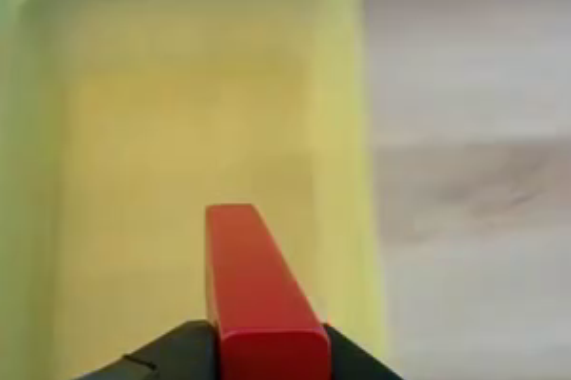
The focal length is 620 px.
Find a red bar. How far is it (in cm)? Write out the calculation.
Pixel: (252, 312)
Edge pixels: (218, 364), (330, 356)
Apparent size = √((330 − 218)² + (364 − 356)²) = 112 px
Real size ≈ 1.4 cm
Distance from the camera = focal length × real size ÷ apparent size = 620 × 1.4 ÷ 112 = 7.8 cm
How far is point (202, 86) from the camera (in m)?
0.274
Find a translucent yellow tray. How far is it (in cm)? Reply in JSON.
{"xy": [134, 92], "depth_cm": 27.5}
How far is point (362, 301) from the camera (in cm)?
24.5
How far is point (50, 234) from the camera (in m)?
0.255
